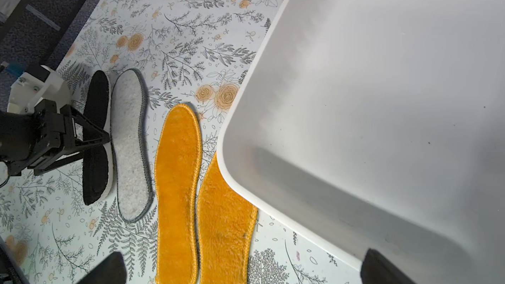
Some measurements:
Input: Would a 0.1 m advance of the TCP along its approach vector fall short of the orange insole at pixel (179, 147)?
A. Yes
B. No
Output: A
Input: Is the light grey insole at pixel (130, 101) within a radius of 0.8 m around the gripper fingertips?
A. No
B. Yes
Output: B
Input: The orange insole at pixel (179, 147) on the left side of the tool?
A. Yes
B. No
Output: A
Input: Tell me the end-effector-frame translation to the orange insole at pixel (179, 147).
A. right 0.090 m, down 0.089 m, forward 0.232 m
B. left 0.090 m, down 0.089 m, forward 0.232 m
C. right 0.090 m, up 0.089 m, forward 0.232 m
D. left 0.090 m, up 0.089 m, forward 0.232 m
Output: B
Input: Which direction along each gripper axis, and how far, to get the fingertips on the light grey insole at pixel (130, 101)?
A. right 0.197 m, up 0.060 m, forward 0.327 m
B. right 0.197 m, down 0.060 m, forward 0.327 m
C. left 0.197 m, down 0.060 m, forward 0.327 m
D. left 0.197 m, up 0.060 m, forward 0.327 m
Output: C
